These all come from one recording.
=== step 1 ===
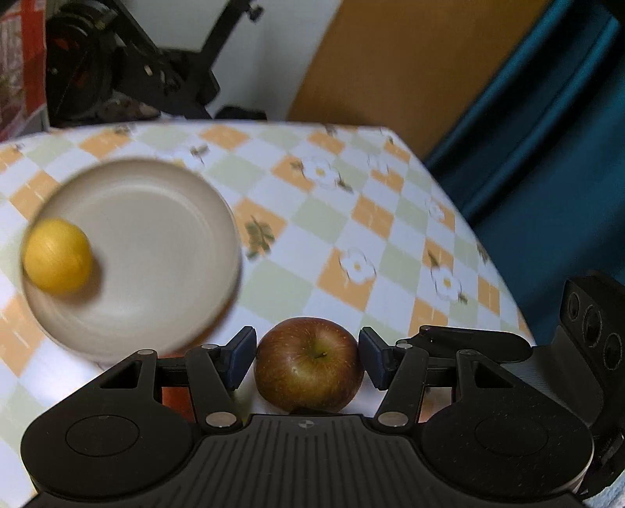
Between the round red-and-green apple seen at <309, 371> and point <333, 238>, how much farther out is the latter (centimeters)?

17.5cm

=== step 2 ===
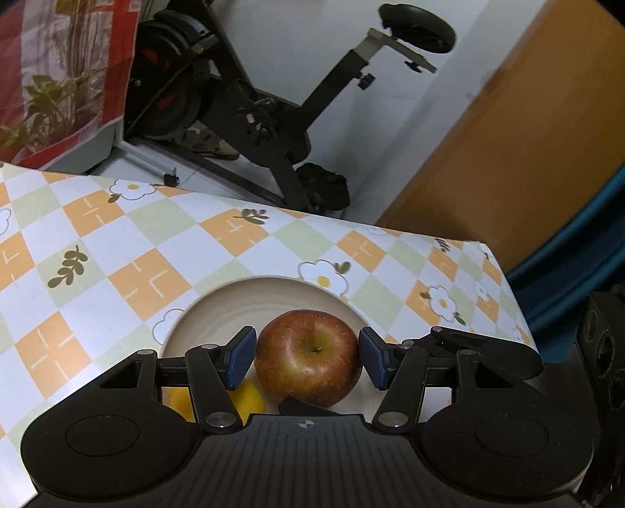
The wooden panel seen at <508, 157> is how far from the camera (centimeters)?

39.3cm

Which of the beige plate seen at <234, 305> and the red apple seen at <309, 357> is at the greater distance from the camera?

the beige plate

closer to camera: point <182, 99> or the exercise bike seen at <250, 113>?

the exercise bike seen at <250, 113>

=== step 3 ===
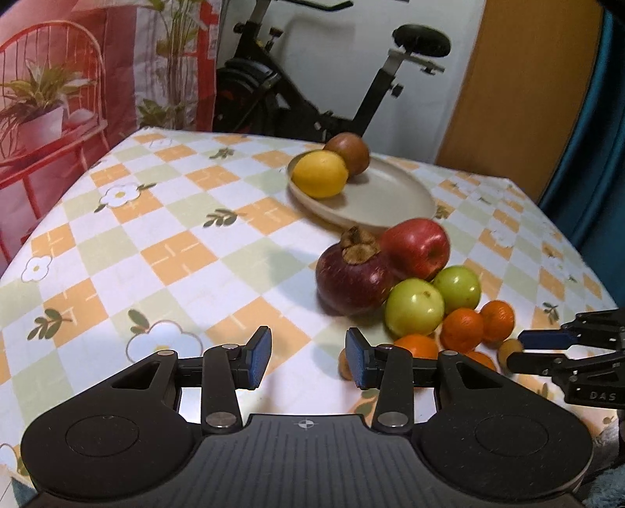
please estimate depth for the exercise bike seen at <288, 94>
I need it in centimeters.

99.0cm

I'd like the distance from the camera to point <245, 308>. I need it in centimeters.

21.7cm

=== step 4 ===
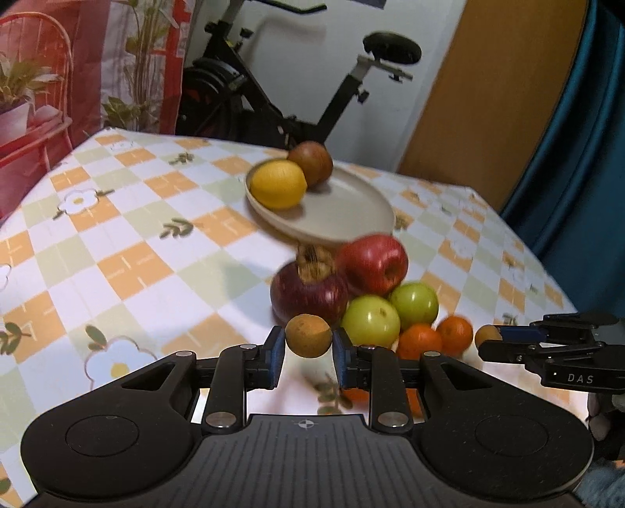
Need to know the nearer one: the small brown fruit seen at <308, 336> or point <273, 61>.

the small brown fruit seen at <308, 336>

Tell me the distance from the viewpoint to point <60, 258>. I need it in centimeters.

20.1cm

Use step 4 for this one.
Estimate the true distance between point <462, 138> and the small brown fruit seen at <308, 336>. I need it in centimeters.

68.4cm

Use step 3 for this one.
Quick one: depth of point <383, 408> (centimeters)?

6.4cm

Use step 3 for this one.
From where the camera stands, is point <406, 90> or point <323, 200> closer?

point <323, 200>

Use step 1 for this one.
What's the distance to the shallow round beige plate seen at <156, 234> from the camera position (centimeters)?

22.9cm

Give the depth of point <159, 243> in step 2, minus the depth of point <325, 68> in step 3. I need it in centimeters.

-86.7cm

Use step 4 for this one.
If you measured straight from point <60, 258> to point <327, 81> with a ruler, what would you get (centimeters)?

125.5cm

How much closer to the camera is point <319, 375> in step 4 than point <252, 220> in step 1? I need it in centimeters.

8.3cm

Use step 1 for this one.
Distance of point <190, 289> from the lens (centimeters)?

21.7cm

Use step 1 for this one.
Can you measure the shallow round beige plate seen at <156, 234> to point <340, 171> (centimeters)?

25.2cm

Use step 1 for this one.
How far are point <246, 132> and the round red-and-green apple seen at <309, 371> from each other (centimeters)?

33.1cm

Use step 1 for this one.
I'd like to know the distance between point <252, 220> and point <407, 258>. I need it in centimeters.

18.9cm

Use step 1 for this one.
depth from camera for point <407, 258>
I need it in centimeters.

34.0cm

